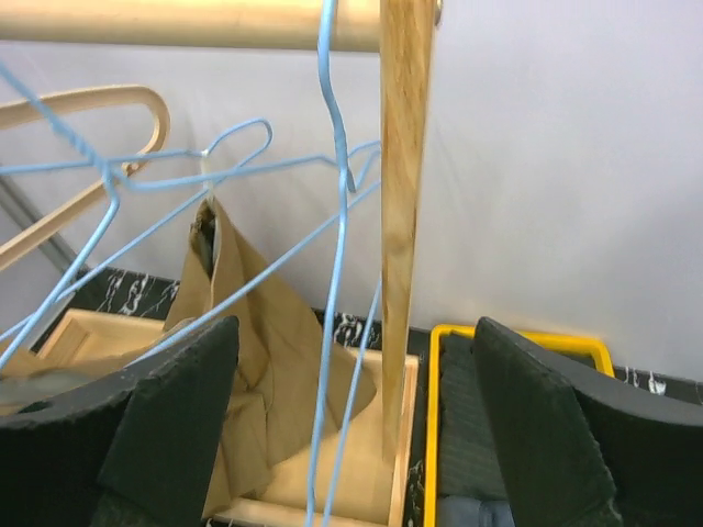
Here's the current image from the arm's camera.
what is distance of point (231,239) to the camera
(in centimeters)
40.4
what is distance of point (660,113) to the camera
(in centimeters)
36.1
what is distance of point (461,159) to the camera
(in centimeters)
44.4
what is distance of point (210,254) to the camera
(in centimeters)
39.8
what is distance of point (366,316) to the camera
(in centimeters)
72.1
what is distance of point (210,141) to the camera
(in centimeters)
50.0
